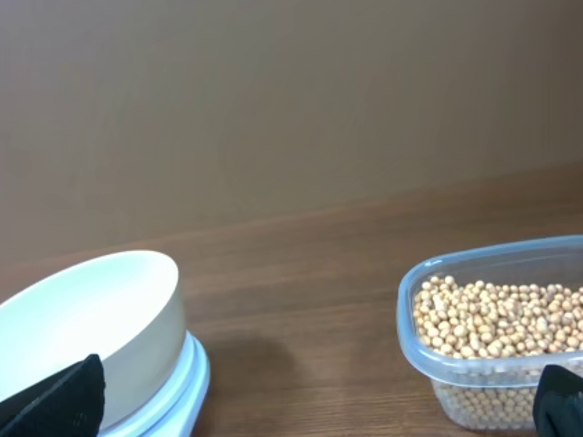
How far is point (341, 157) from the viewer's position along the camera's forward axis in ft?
1.980

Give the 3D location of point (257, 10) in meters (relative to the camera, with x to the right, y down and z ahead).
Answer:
(-0.040, -0.247, 0.534)

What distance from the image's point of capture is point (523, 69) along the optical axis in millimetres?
519

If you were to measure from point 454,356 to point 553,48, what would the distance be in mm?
436

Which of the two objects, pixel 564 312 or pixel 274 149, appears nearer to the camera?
pixel 564 312

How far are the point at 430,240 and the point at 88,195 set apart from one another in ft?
1.647

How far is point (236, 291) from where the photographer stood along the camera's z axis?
1.644 feet

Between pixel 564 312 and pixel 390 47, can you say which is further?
pixel 390 47

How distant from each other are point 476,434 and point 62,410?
0.866 feet

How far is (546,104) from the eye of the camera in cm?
53.3

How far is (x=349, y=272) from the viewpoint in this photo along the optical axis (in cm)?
47.4

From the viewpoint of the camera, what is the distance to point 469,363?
228mm

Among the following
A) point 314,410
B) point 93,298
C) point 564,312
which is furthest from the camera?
point 93,298

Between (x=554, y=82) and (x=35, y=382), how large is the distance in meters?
0.619

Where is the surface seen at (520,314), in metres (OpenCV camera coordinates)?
(0.150, 0.063, 0.282)

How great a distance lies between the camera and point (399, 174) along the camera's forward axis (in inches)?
23.72

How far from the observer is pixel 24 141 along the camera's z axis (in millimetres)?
661

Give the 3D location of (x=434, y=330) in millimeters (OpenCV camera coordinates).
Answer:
(87, 67, 264)

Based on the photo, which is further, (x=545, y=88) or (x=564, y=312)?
(x=545, y=88)

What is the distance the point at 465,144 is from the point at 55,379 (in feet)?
1.875

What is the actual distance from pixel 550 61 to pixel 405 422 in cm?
45.4

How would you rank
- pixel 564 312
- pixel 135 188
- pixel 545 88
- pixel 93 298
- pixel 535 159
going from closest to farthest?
pixel 564 312
pixel 93 298
pixel 545 88
pixel 535 159
pixel 135 188

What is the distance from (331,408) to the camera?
0.320 metres
